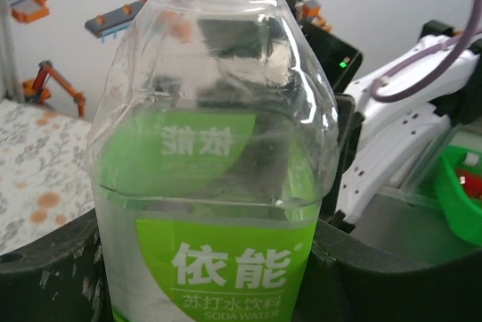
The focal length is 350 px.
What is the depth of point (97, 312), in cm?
9.0
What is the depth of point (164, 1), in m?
0.081
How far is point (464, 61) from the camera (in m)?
0.380
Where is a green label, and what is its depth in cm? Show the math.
Position in the image: (233, 277)
Opposite edges: (154, 279), (300, 282)
Size in the image = √((300 - 154)² + (282 - 279)²) = 146 px
Actual size ≈ 3.6 cm
Depth = focal length · actual size / size in the image = 350 · 3.6 / 146 = 8.6 cm
